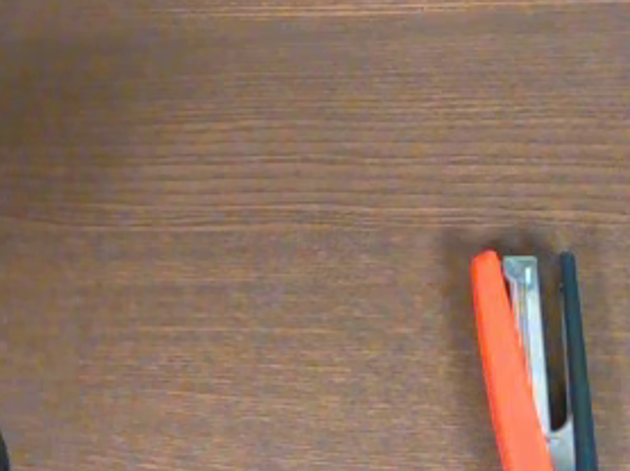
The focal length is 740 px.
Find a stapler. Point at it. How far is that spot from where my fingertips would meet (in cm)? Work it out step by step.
Where the fingertips would meet: pixel (362, 445), depth ~ 9.5 cm
Stapler: pixel (547, 456), depth ~ 26.2 cm
Ahead = object depth - fingertip depth = 26.2 - 9.5 = 16.7 cm
Right of the fingertips ~ 6.4 cm
Down from the fingertips ~ 6.3 cm
Straight-line distance = sqrt(ahead**2 + right**2 + down**2) = sqrt(16.7**2 + 6.4**2 + 6.3**2) = 19.0 cm
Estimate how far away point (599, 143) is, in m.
0.32
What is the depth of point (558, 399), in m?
0.27
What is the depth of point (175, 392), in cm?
31.2
